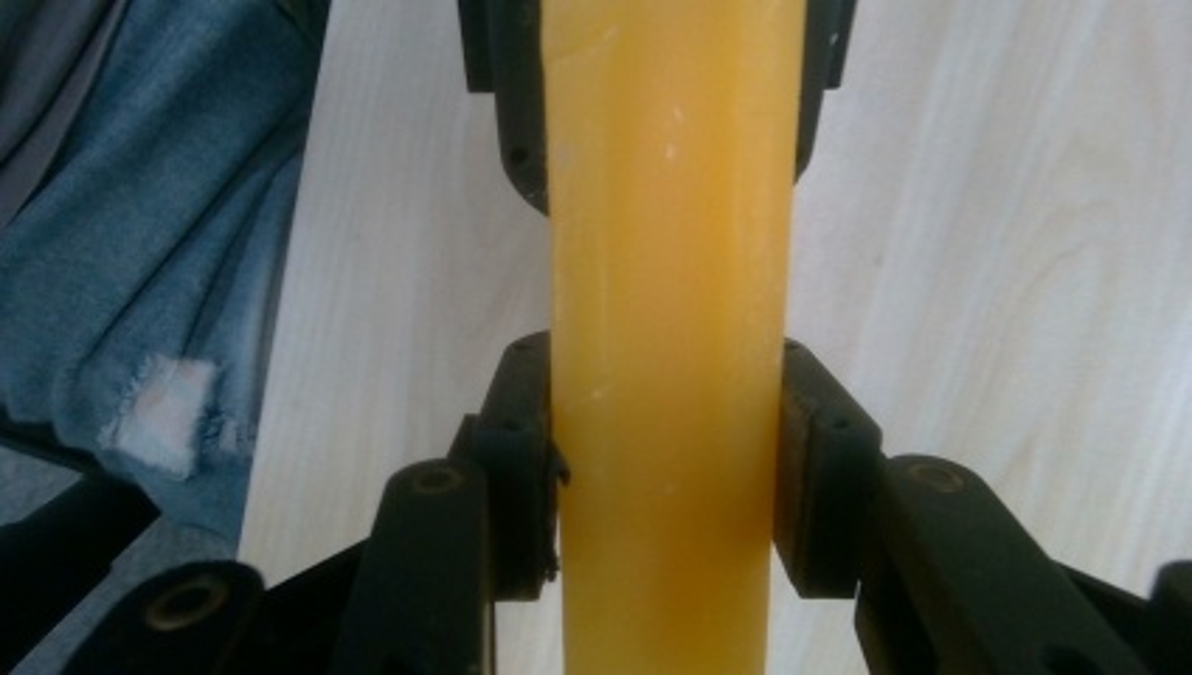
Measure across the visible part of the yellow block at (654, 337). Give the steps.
Actual span ≈ 2.8 cm
Endpoints: (552, 337), (782, 337)
Span in the image = 782 − 552 = 230 px
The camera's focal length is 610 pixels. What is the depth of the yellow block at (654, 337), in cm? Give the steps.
Depth = focal length × actual span ÷ span in the image = 610 × 2.8 ÷ 230 = 7.4 cm
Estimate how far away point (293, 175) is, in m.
0.208
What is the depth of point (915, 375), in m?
0.215
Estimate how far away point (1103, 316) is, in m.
0.213
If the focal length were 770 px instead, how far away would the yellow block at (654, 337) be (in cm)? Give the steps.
Depth = focal length × actual span ÷ span in the image = 770 × 2.8 ÷ 230 = 9.4 cm
